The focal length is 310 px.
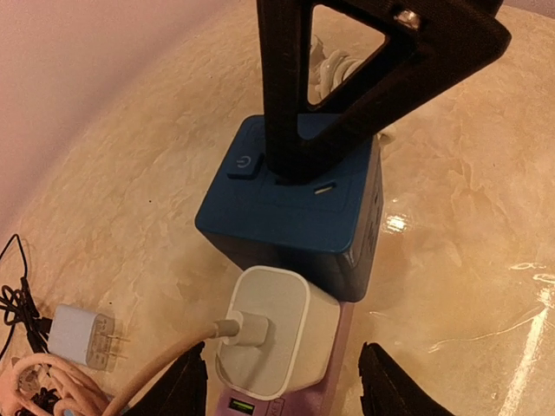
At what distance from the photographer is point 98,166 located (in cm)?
33.1

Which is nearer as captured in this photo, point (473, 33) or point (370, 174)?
point (473, 33)

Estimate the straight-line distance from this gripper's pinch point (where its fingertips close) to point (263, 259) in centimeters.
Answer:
3.7

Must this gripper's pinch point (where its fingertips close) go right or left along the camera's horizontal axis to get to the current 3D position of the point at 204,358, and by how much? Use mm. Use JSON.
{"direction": "left", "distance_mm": 47}

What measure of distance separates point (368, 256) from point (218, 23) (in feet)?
1.741

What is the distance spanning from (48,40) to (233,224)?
0.476 meters

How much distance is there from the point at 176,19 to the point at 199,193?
0.447 metres

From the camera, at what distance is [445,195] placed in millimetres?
181

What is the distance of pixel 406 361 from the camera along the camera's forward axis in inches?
5.36

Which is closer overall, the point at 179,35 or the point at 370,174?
the point at 370,174

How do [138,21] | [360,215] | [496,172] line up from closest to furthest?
[360,215] → [496,172] → [138,21]

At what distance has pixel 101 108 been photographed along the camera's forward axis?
0.438 metres

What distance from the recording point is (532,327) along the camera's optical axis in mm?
119

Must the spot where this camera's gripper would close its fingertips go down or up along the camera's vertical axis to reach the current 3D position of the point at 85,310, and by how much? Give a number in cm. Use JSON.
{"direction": "down", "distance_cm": 2.4}

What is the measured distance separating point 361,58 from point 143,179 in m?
0.258

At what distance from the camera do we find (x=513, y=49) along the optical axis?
24.1cm

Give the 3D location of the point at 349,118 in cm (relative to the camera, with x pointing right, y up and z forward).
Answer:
(2.1, 2.6, 8.5)

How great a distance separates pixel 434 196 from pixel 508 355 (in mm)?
111

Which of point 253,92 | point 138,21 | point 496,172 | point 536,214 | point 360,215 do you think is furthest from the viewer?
point 138,21

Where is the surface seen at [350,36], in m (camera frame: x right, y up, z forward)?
(0.088, 0.209, 0.326)

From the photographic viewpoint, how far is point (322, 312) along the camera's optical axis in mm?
101

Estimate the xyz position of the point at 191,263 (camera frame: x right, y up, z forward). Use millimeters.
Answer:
(-62, -39, 211)

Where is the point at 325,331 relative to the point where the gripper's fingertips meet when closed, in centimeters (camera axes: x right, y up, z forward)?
(1.6, 0.6, 0.9)

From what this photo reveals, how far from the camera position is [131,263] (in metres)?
0.229

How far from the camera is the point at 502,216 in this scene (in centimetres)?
15.9

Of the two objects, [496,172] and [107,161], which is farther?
[107,161]

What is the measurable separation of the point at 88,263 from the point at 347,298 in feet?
0.788
